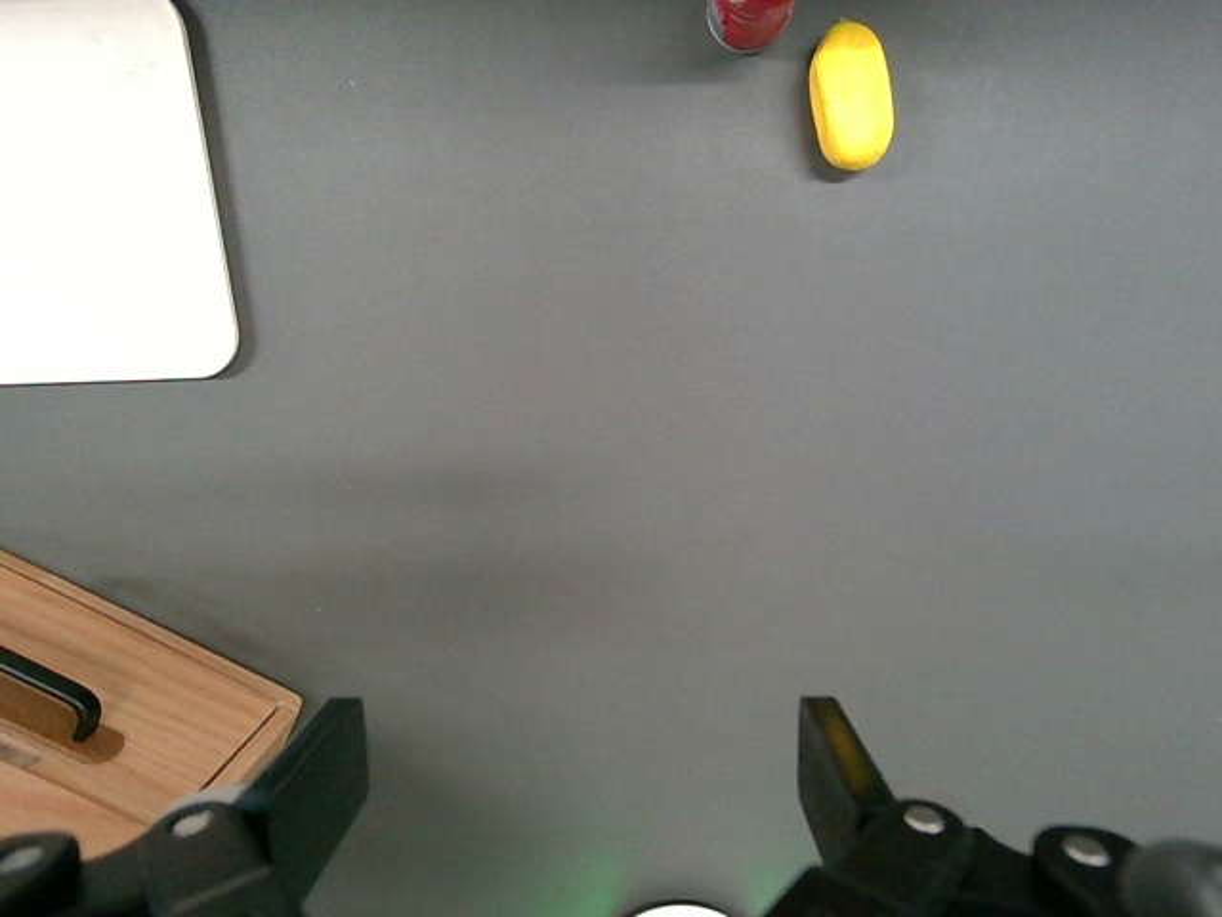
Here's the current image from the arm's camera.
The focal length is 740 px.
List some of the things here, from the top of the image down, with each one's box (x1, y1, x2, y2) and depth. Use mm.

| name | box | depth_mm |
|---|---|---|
| white board | [0, 0, 239, 384] | 531 |
| yellow mango | [810, 21, 894, 170] | 441 |
| wooden drawer box | [0, 552, 300, 858] | 543 |

